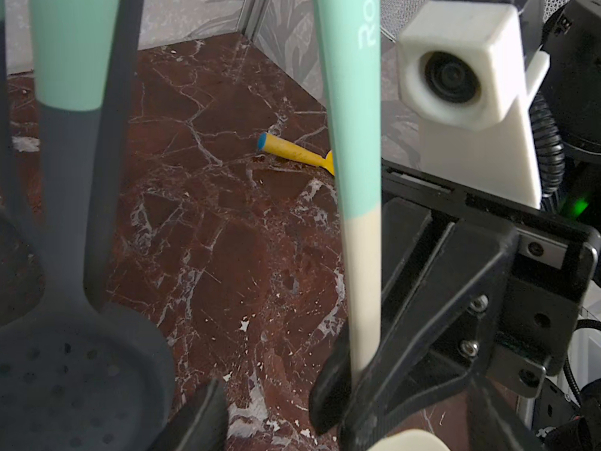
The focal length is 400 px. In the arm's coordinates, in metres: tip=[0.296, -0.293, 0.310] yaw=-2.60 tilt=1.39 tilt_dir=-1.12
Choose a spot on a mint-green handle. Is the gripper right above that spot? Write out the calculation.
Mint-green handle: pixel (352, 106)
Spot straight below the gripper: below the picture
Offset right in the picture ≈ -0.024 m
Offset up in the picture ≈ 0.033 m
Picture right, in the arm's axes = (cos(yaw), sin(yaw)) = (cos(-2.60), sin(-2.60)) = (-0.857, -0.516)
Picture up, in the arm's axes = (-sin(yaw), cos(yaw)) = (0.516, -0.857)
Move = offset right × picture right + offset up × picture up = -0.024 × (-0.857, -0.516) + 0.033 × (0.516, -0.857) = (0.038, -0.016) m
Target = tip + move = (0.296, -0.293) + (0.038, -0.016) = (0.334, -0.309) m
Length of the move = √(0.038² + (-0.016)²) = 0.041 m
Lined up (within 0.02 m)? 0.041 ≥ 0.02, so no
